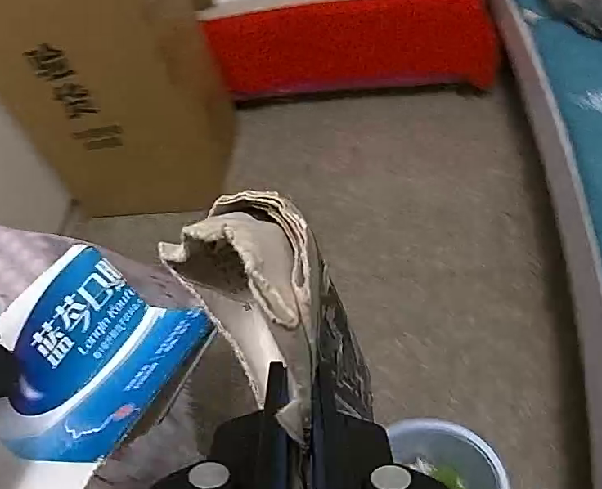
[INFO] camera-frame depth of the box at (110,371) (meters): 0.170
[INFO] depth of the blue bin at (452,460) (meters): 0.750
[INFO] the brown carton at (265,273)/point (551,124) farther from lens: point (551,124)
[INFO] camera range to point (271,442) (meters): 0.091
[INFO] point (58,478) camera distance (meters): 0.138
